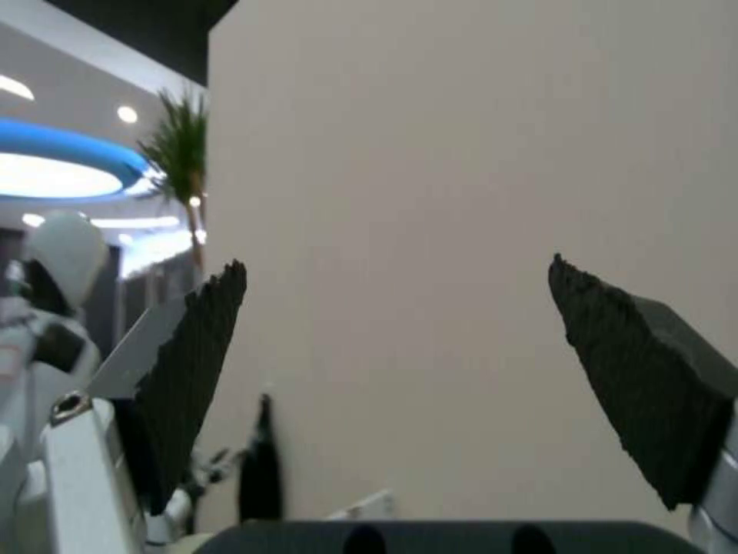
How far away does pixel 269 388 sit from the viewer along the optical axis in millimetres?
1424

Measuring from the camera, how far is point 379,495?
105.4 centimetres

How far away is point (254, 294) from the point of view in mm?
1513

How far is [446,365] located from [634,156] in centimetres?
52.5

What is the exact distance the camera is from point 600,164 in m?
0.75

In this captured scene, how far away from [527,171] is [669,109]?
0.26 metres

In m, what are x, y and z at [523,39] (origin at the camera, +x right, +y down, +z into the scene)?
(0.361, -0.414, 0.864)

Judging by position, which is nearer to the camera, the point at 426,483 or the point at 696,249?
the point at 696,249

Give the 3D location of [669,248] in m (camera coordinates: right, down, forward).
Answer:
(0.546, -0.038, 0.673)

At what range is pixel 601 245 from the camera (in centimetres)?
74.3

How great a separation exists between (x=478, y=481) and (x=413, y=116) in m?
0.74

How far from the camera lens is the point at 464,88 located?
960 millimetres

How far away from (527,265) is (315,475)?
2.775ft

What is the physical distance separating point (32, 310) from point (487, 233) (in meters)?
1.08

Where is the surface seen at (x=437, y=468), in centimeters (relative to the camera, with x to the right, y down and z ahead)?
(17.6, 37.1, 96.1)

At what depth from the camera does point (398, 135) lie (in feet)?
3.58

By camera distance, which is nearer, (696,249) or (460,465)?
(696,249)

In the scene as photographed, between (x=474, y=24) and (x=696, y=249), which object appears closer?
(x=696, y=249)

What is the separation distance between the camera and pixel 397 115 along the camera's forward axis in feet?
3.59

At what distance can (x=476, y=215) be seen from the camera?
3.023 feet

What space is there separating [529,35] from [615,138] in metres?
0.27
